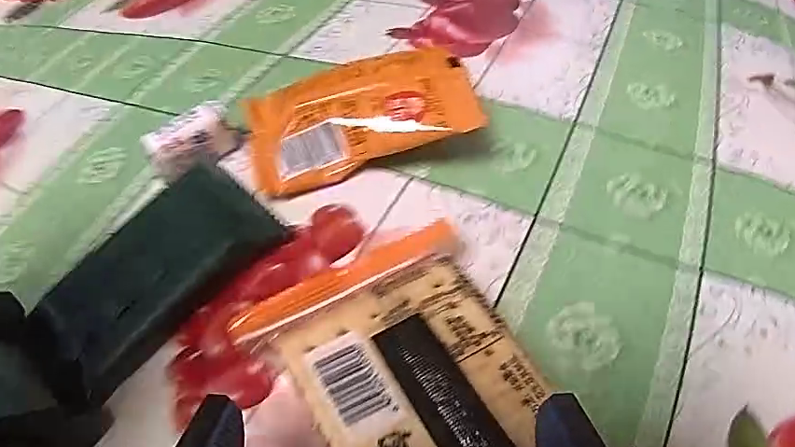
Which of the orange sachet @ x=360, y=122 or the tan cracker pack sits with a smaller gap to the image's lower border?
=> The tan cracker pack
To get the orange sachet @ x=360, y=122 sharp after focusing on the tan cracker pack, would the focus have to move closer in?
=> No
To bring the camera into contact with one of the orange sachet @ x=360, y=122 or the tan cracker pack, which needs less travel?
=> The tan cracker pack
